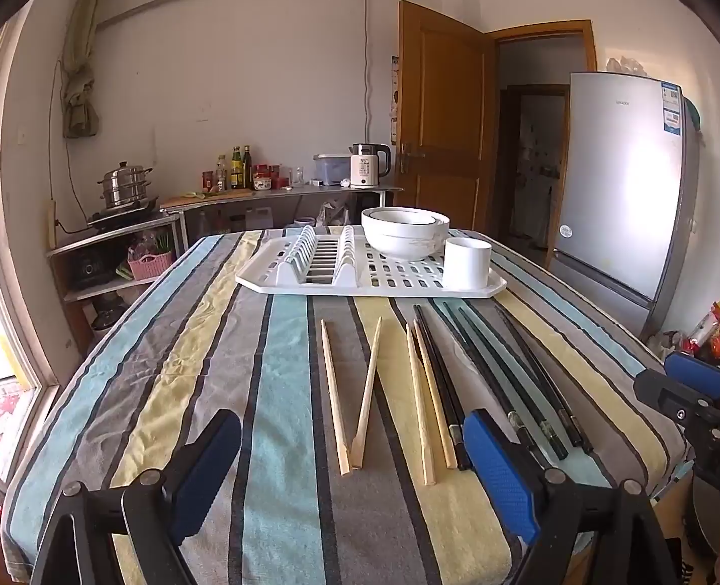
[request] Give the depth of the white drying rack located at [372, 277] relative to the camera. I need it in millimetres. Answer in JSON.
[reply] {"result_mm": 456}
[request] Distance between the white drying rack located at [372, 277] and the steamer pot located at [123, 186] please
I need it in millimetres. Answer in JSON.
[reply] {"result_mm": 1401}
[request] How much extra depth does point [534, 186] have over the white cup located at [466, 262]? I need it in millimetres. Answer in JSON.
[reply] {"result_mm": 2978}
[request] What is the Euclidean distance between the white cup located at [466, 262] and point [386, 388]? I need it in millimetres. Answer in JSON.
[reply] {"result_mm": 235}
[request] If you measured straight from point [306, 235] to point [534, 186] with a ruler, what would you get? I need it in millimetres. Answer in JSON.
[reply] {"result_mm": 3887}
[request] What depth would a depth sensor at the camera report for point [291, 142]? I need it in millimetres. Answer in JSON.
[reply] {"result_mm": 1675}
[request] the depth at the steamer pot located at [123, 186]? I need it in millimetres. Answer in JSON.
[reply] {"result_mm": 1098}
